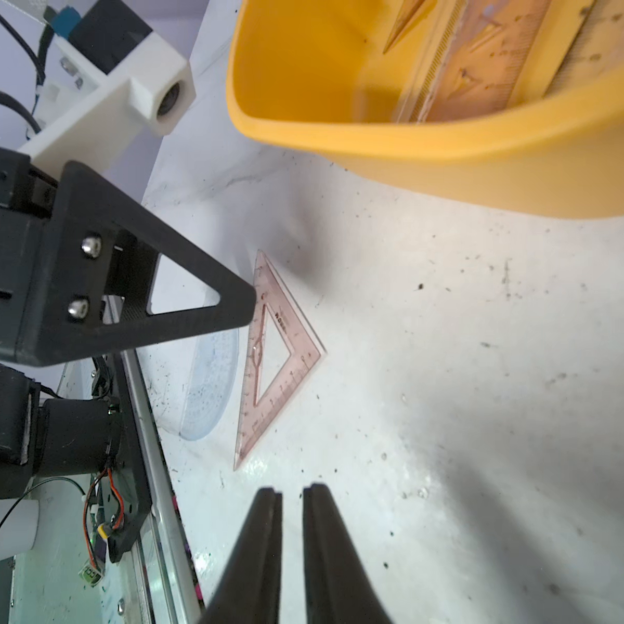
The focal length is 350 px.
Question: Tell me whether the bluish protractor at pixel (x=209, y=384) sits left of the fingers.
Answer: yes

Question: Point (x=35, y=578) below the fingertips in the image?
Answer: yes

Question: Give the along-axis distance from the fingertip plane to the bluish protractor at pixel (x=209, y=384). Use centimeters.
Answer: 12.7 centimeters

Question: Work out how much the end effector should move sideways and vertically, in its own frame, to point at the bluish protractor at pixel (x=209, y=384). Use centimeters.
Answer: left 5.6 centimeters and down 6.2 centimeters

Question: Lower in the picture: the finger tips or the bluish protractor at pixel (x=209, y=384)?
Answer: the finger tips

